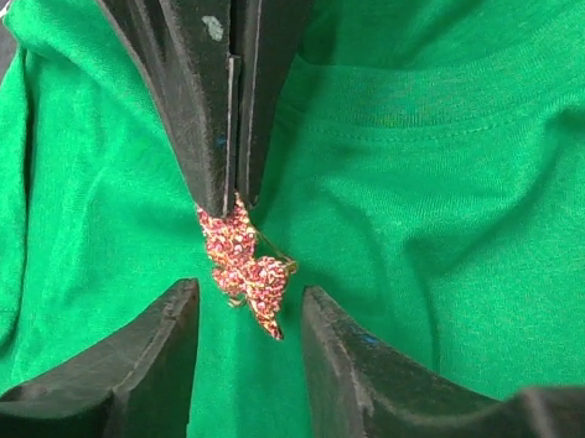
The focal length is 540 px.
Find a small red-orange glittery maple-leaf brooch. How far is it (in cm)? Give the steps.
Position in the image: (249, 279)
Edges: (197, 207), (280, 304)
Size in the image = √((280 − 197)² + (304 − 207)²) = 128 px
Actual size ≈ 3.3 cm
Depth = focal length × actual size / size in the image = 540 × 3.3 / 128 = 13.9 cm
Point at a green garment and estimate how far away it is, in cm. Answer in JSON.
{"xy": [527, 193], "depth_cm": 14.3}
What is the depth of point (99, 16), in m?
0.212
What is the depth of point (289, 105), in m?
0.175
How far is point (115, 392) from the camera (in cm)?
7.3
